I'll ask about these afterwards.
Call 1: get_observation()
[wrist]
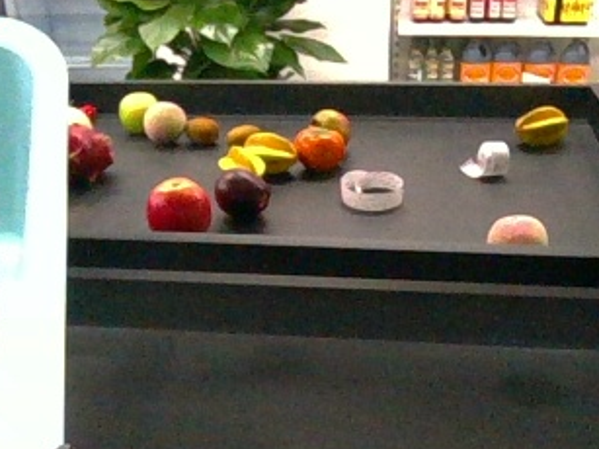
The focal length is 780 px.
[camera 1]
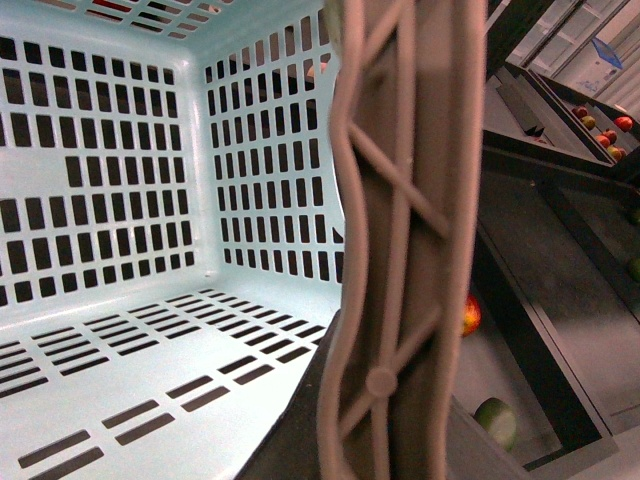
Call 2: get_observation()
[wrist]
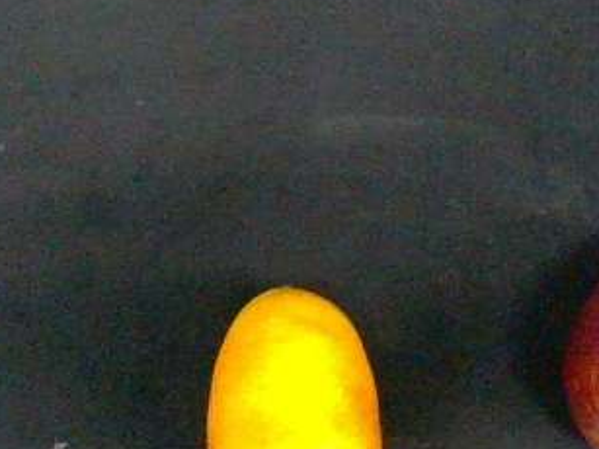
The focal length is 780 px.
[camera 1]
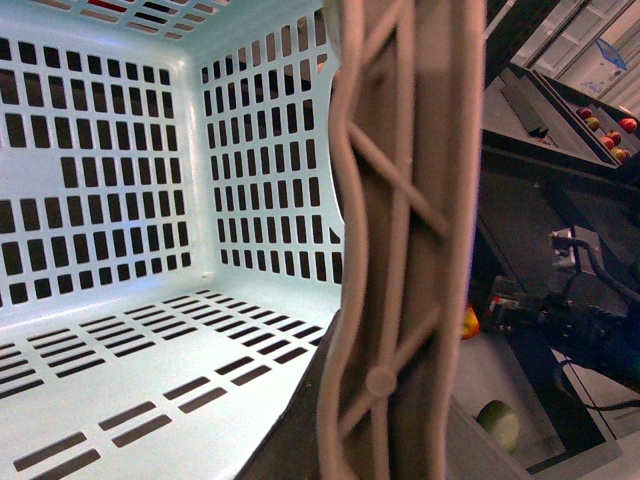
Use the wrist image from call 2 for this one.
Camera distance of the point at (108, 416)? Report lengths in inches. 11.2 inches
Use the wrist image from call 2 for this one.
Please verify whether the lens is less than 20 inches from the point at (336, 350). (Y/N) Y
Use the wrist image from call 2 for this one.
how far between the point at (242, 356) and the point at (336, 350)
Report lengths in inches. 1.2 inches
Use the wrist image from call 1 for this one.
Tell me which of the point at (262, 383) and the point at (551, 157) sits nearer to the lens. the point at (262, 383)
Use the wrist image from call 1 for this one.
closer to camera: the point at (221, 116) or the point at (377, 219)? the point at (377, 219)
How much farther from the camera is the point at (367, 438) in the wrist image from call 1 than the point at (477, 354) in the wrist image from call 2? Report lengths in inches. 18.0 inches
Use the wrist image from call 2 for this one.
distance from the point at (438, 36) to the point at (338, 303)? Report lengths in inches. 5.3 inches
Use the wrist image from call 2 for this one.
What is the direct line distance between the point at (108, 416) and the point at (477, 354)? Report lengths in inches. 5.5 inches
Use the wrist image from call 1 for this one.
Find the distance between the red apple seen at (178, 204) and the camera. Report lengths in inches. 42.5 inches
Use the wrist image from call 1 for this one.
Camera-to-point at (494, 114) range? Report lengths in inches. 61.9 inches
